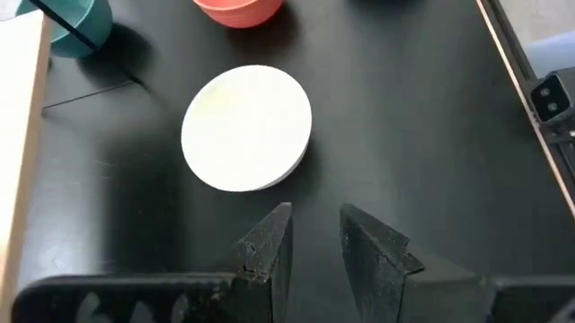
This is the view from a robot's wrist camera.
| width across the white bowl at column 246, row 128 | 0.146 metres |
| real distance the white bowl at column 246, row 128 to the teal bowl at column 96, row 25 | 0.325 metres |
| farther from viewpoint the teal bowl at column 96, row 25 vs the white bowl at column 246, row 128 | the teal bowl |
